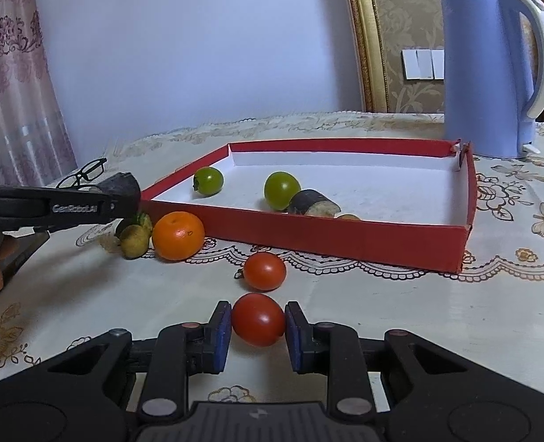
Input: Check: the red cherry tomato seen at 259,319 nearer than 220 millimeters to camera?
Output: yes
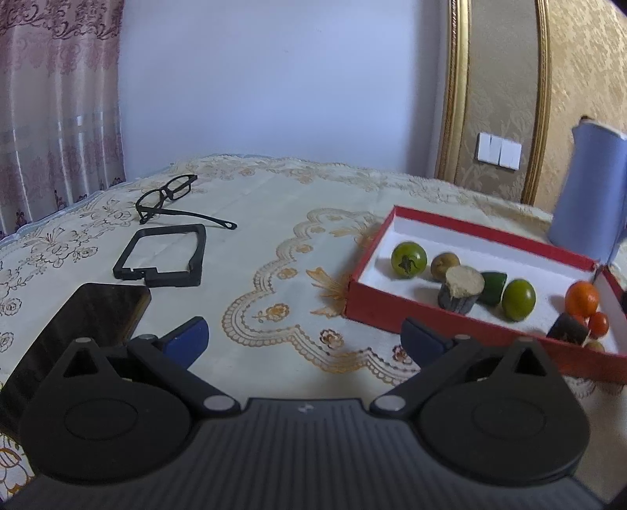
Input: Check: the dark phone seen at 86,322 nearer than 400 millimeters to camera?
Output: yes
